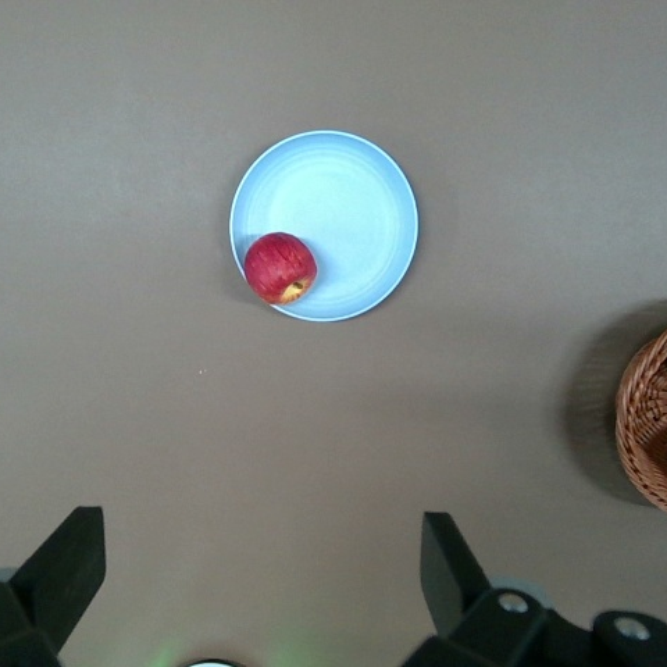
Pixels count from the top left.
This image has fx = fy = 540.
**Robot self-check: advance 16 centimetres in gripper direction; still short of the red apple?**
Yes.

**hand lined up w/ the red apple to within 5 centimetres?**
No.

